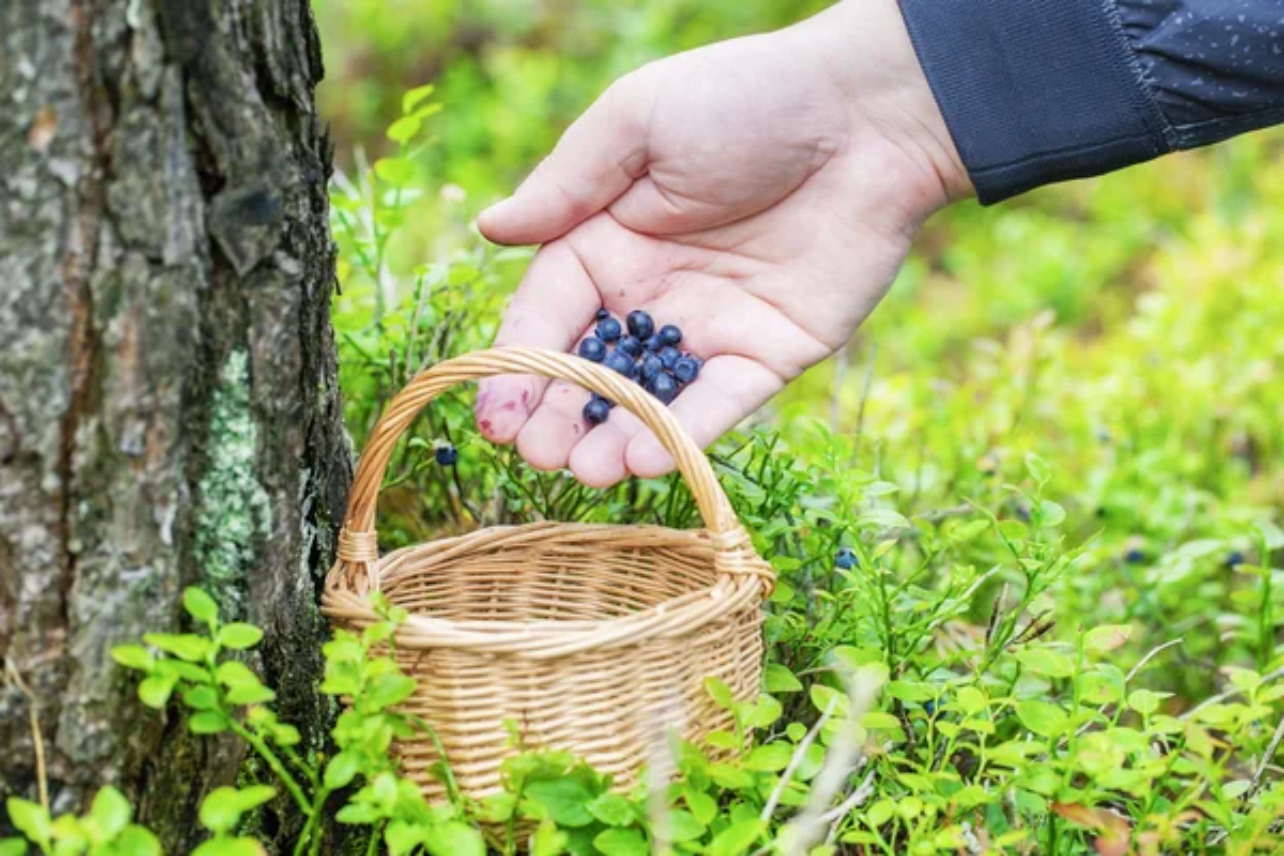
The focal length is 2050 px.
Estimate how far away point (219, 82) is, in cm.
67.2
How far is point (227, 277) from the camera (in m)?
0.693
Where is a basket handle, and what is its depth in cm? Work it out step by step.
Pixel: (555, 369)
Edge pixels: (371, 433), (713, 476)
Size in the image = sqrt((713 - 371)^2 + (476 - 433)^2) = 345 px
Actual size ≈ 12.5 cm
Distance from the camera = focal length * actual size / size in the image = 2050 * 12.5 / 345 = 74.3 cm
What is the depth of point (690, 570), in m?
0.826
